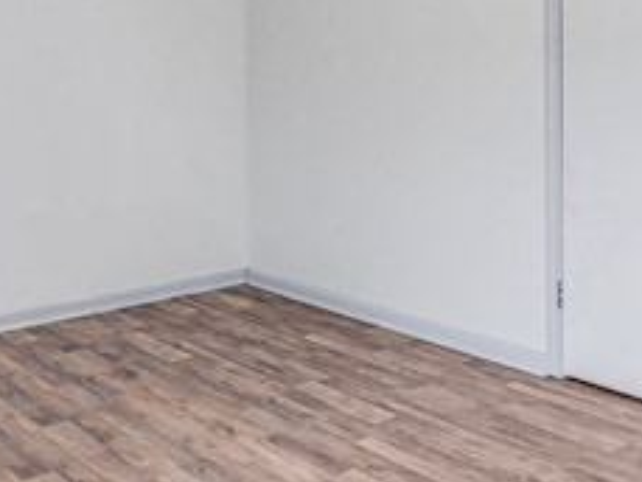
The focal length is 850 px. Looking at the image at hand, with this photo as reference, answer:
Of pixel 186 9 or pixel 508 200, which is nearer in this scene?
pixel 508 200

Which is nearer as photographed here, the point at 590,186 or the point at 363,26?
the point at 590,186

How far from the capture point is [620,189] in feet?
11.2

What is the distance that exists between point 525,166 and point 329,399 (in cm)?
126

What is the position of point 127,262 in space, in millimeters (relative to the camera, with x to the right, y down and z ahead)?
(-1051, 102, 4575)

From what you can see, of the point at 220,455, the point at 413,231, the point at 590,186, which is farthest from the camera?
the point at 413,231

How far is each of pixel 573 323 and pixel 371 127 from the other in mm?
1340

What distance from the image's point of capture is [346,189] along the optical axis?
449 cm

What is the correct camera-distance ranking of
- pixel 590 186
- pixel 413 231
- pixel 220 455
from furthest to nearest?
pixel 413 231 > pixel 590 186 > pixel 220 455

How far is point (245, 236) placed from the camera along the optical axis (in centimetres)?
515

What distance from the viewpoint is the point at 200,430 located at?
10.2 feet

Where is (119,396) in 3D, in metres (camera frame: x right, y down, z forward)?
(-0.80, 0.59, 3.39)

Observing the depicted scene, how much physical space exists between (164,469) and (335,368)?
3.69 ft

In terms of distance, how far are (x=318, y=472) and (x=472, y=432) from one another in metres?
0.63

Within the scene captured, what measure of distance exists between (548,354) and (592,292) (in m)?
0.33

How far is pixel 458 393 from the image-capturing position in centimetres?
354

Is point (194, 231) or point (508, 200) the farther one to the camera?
point (194, 231)

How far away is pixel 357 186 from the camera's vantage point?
174 inches

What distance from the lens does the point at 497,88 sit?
12.2ft

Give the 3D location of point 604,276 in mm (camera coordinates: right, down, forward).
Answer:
(1097, 113, 3532)

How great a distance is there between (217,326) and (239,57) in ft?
5.33

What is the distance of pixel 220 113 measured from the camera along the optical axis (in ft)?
16.1

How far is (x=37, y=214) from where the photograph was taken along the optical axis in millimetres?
4140
